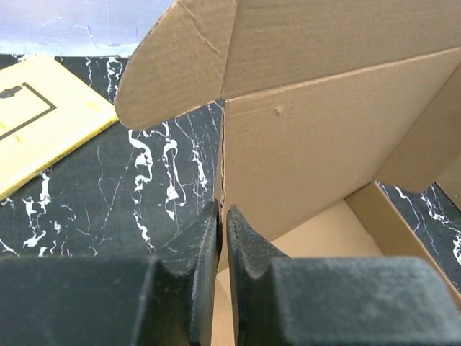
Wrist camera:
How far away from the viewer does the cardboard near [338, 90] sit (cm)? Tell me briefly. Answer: The cardboard near [338, 90] sits about 17.4 cm away.
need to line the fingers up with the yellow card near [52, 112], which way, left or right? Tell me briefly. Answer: Left for the yellow card near [52, 112].
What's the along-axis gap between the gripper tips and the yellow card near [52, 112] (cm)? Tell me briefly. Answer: Looks like 20.8 cm.
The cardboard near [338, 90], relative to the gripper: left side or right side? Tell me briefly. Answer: That's right.
